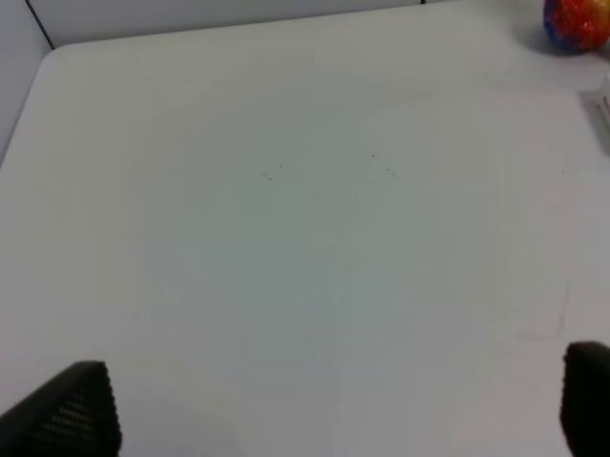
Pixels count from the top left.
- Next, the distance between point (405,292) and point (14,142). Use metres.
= 0.376
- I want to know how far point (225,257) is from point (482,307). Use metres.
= 0.178
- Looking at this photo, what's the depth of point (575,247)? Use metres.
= 0.391
